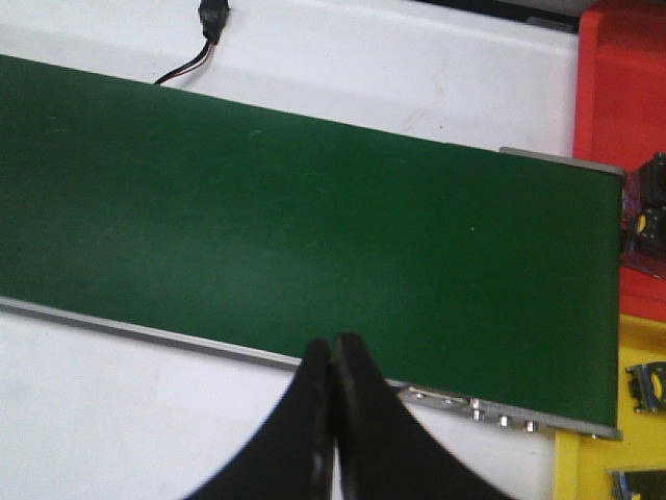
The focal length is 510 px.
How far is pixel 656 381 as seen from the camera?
0.991ft

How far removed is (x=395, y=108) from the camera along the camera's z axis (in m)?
0.40

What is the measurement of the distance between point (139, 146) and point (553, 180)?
24.8 cm

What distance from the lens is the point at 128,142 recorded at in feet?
1.01

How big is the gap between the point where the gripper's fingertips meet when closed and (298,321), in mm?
162

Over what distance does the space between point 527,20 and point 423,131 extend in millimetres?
147

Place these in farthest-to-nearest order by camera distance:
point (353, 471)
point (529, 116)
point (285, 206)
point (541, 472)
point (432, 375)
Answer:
point (529, 116)
point (541, 472)
point (285, 206)
point (432, 375)
point (353, 471)

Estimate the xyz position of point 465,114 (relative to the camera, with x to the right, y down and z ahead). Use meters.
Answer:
(0.107, -0.097, 0.404)

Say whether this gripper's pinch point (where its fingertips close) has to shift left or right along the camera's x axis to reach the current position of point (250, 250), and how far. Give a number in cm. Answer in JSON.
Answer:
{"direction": "left", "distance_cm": 4.8}

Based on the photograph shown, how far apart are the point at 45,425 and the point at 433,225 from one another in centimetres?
26.8

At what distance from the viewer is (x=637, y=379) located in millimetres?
327

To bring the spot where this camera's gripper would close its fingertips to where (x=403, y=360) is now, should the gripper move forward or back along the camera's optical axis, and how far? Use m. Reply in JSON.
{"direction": "forward", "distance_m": 0.154}

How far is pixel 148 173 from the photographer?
0.993 ft

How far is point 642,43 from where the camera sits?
41.9cm

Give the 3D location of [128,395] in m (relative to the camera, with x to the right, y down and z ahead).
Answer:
(-0.128, 0.100, 0.328)

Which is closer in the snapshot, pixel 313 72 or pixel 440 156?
pixel 440 156

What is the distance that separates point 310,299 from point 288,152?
9.1cm

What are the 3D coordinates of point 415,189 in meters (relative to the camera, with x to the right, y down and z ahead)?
(0.051, -0.029, 0.304)

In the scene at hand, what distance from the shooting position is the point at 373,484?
6.2cm

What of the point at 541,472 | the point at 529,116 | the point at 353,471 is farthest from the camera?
the point at 529,116

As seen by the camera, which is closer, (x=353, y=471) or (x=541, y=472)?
(x=353, y=471)

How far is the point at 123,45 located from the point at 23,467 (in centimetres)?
31.0

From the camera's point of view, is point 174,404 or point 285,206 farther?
point 174,404

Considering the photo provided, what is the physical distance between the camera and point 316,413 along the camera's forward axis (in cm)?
8.2

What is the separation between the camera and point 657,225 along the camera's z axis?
0.33 m

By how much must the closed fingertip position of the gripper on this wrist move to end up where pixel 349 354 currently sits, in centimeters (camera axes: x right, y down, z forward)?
(0.1, -0.9, -1.5)

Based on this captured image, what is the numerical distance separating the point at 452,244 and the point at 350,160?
0.08m
